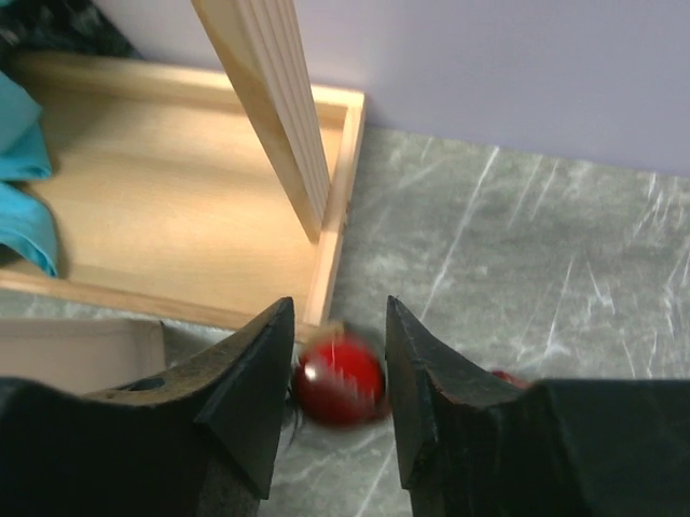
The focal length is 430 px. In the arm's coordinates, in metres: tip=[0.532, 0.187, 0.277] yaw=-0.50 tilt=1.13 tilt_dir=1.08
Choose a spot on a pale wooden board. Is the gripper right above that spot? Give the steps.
Pale wooden board: pixel (168, 204)
Going straight down, the gripper lands at: (358, 345)
Error right in the picture ~ -0.192 m
Error up in the picture ~ 0.139 m
Picture right, in the arm's axes = (cos(yaw), sin(yaw)) = (cos(-0.50), sin(-0.50)) = (0.878, -0.479)
Picture up, in the arm's axes = (-sin(yaw), cos(yaw)) = (0.479, 0.878)
Move = error right * picture right + error up * picture up = -0.192 * (0.878, -0.479) + 0.139 * (0.479, 0.878) = (-0.102, 0.214) m
Goal = tip + move = (0.532, 0.187) + (-0.102, 0.214) = (0.430, 0.401) m
Distance to move = sqrt((-0.102)**2 + 0.214**2) = 0.237 m
Lined up (within 0.02 m)? 0.237 >= 0.02, so no
